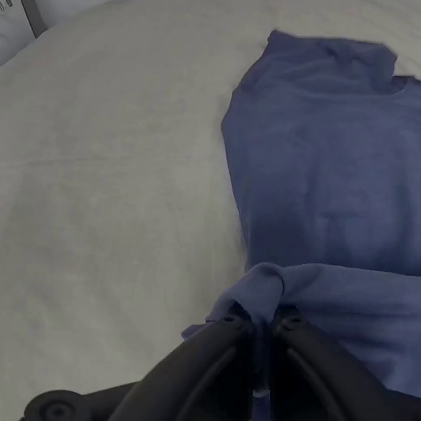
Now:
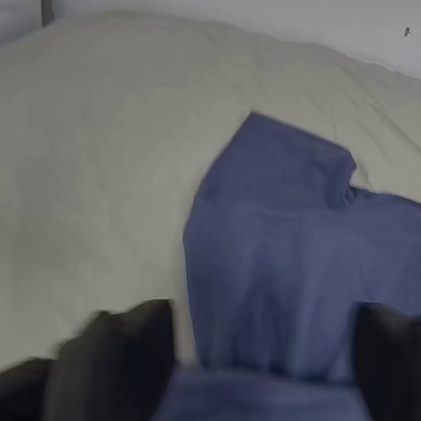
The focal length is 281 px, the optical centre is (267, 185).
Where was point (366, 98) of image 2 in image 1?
[411, 30]
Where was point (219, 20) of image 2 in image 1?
out of view
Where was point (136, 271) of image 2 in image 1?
[125, 342]
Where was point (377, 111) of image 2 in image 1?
out of view
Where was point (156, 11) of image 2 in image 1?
out of view
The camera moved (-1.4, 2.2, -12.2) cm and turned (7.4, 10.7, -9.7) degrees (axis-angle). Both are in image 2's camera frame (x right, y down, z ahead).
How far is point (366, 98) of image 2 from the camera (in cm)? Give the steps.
Same point in image 1: (411, 30)
Lens distortion: too large to triangulate
Depth by eye ≈ 65.9 cm
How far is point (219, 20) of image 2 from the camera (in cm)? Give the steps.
Same point in image 1: out of view, so can't triangulate
Depth by eye ≈ 98.9 cm
